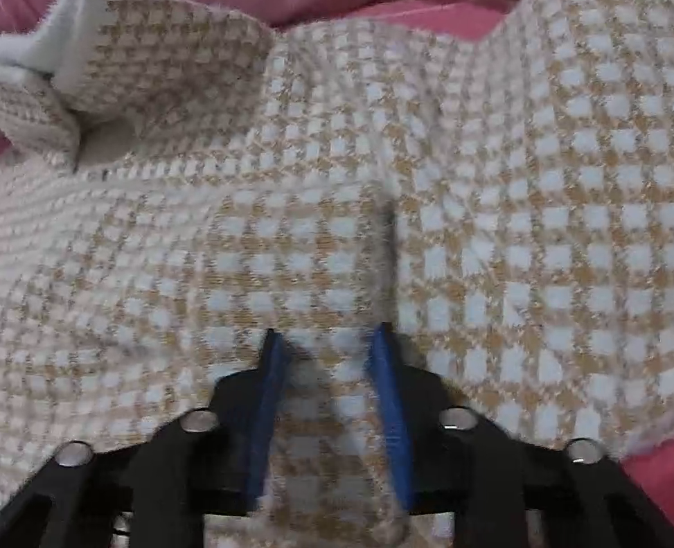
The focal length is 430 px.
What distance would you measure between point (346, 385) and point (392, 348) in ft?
0.05

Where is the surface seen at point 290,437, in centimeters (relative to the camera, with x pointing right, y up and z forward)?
(-1.2, -4.5, 11.1)

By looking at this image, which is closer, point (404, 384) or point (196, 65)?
point (404, 384)

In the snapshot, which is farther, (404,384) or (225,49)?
(225,49)

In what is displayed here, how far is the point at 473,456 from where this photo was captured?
2.79 inches

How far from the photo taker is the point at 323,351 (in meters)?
0.12

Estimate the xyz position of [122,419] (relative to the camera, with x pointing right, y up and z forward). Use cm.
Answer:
(-7.1, -5.0, 12.4)

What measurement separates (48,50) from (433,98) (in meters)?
0.20

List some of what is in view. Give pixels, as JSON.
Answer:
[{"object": "checked sweater", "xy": [469, 195]}]

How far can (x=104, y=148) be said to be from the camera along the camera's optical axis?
23.2 centimetres

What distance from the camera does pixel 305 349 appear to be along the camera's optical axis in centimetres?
12.3

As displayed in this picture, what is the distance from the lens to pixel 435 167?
0.15 m

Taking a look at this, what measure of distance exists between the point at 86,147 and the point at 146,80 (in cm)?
8.0

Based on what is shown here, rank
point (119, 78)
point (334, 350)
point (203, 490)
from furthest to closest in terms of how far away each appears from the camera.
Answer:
1. point (119, 78)
2. point (334, 350)
3. point (203, 490)

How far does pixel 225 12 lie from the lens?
7.42 inches

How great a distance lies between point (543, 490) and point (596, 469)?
1.1 centimetres

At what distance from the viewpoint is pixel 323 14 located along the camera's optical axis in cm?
23.3

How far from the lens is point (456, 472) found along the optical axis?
2.85 inches
